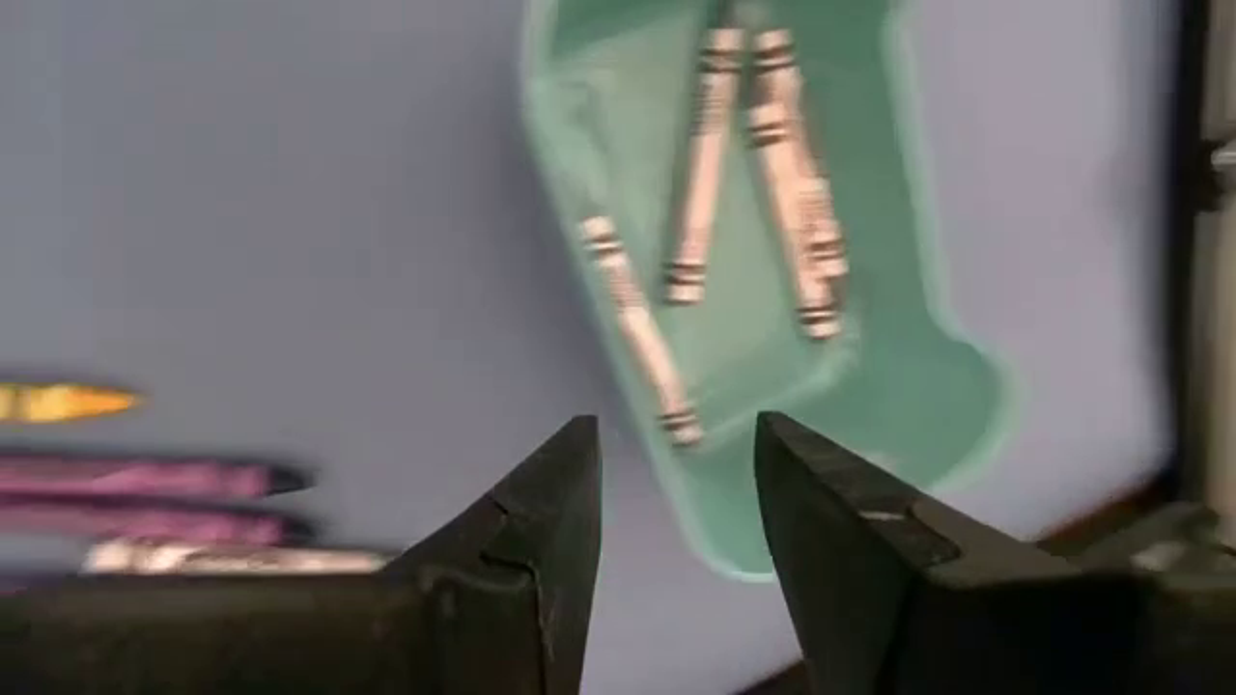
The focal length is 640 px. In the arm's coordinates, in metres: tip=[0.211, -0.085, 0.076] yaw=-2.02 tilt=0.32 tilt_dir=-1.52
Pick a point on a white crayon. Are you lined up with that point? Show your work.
White crayon: at (638, 321)
Spot straight below the gripper: (568, 350)
Offset right in the picture ≈ 0.019 m
Offset up in the picture ≈ 0.009 m
Picture right, in the arm's axes = (cos(yaw), sin(yaw)) = (cos(-2.02), sin(-2.02)) = (-0.434, -0.901)
Picture up, in the arm's axes = (-sin(yaw), cos(yaw)) = (0.901, -0.434)
Move = offset right * picture right + offset up * picture up = 0.019 * (-0.434, -0.901) + 0.009 * (0.901, -0.434) = (0.000, -0.021) m
Goal = tip + move = (0.211, -0.085) + (0.000, -0.021) = (0.211, -0.106) m
Length of the move = sqrt(0.000^2 + (-0.021)^2) = 0.021 m
Lined up (within 0.02 m)? 0.021 >= 0.02, so no
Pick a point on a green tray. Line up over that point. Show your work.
Green tray: at (895, 387)
Spot straight below the gripper: (568, 350)
Offset right in the picture ≈ 0.104 m
Offset up in the picture ≈ -0.014 m
Picture right, in the arm's axes = (cos(yaw), sin(yaw)) = (cos(-2.02), sin(-2.02)) = (-0.434, -0.901)
Picture up, in the arm's axes = (-sin(yaw), cos(yaw)) = (0.901, -0.434)
Move = offset right * picture right + offset up * picture up = 0.104 * (-0.434, -0.901) + (-0.014) * (0.901, -0.434) = (-0.058, -0.088) m
Goal = tip + move = (0.211, -0.085) + (-0.058, -0.088) = (0.153, -0.173) m
Length of the move = sqrt((-0.058)^2 + (-0.088)^2) = 0.105 m
Lined up to begin with (within 0.02 m)? 0.105 >= 0.02, so no
